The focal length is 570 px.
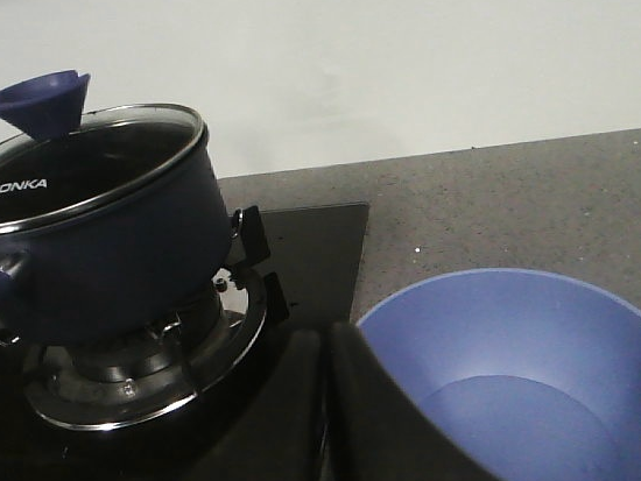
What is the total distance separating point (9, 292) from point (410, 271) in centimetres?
27.3

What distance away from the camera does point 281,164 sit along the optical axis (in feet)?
2.15

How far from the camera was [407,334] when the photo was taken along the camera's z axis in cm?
31.9

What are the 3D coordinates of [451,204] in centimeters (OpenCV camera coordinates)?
(11.9, -3.3, 51.5)

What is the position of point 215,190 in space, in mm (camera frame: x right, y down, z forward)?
(-69, -33, 371)

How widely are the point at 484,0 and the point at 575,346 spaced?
1.176 ft

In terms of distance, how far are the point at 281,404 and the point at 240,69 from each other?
0.56 m

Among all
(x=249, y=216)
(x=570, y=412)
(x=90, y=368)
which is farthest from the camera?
(x=249, y=216)

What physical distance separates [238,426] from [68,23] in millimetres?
635

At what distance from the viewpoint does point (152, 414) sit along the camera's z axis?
1.187ft

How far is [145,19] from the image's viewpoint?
1.918 ft

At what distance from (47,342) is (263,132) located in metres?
0.35

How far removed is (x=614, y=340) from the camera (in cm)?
27.2

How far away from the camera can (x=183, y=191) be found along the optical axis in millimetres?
335

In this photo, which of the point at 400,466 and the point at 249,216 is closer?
the point at 400,466

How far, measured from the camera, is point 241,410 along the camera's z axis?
0.36 metres

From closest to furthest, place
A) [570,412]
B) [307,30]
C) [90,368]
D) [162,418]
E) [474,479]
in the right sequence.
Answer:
1. [474,479]
2. [570,412]
3. [162,418]
4. [90,368]
5. [307,30]

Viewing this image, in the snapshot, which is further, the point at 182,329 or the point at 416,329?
the point at 182,329

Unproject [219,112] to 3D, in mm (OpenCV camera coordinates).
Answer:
(-112, -142, 629)

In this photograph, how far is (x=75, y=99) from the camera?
349mm

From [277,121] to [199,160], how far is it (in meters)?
0.29

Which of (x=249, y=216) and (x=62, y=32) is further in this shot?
(x=62, y=32)

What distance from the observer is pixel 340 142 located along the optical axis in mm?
626
